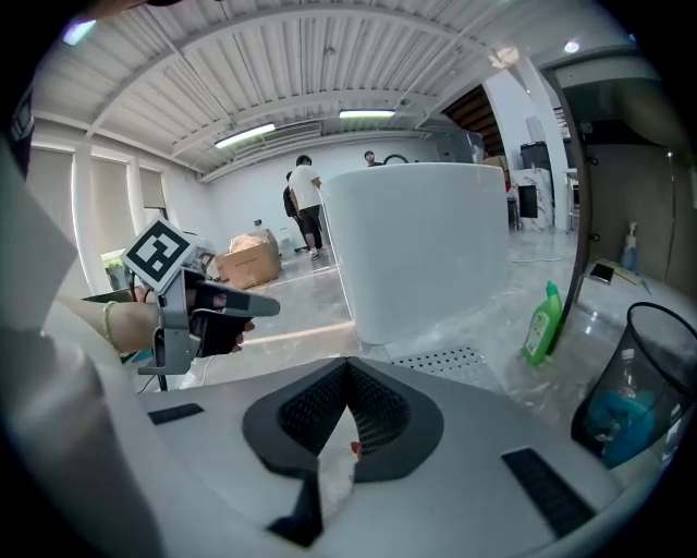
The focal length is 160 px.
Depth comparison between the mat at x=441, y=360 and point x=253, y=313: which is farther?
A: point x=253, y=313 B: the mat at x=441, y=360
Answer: B
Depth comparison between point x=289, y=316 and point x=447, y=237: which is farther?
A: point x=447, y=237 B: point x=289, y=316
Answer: B
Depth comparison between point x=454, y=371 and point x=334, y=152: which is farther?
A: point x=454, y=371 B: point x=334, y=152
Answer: B
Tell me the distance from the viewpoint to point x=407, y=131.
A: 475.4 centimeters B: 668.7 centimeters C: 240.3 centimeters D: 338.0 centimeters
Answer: D
